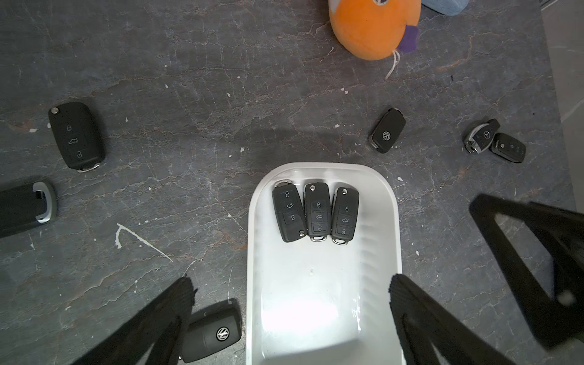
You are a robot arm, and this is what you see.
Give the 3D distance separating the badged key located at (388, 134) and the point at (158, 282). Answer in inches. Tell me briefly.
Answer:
Around 13.2 in, point to point.
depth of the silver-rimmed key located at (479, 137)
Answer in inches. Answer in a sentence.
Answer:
The camera is 13.1 in from the silver-rimmed key located at (479, 137).
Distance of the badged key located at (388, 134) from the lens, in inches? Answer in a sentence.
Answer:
The camera is 11.5 in from the badged key located at (388, 134).
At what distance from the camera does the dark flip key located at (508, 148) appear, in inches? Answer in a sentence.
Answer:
I'd say 13.5 in.
